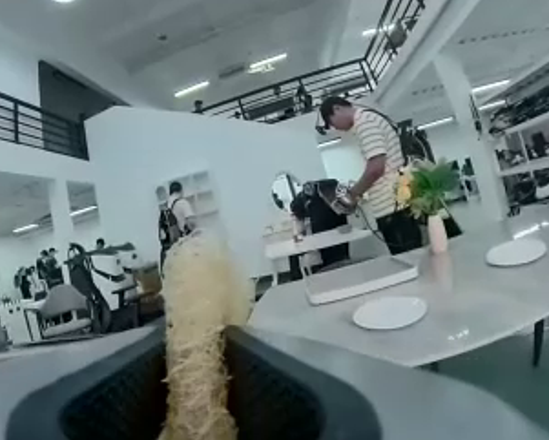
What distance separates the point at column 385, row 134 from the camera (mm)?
1593
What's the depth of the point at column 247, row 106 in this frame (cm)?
558
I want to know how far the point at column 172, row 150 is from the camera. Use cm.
421
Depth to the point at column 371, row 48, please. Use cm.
502
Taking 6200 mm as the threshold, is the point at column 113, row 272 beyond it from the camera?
no
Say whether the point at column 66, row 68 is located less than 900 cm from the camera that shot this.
yes
